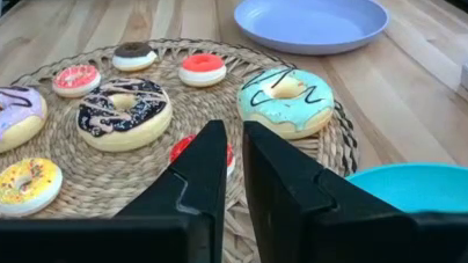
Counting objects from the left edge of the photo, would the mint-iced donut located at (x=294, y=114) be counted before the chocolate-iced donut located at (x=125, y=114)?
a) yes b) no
b)
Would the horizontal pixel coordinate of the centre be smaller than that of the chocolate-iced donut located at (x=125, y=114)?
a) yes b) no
b)
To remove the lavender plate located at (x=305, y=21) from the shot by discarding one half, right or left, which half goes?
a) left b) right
b)
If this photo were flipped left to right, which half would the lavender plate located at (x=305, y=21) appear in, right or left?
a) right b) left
b)
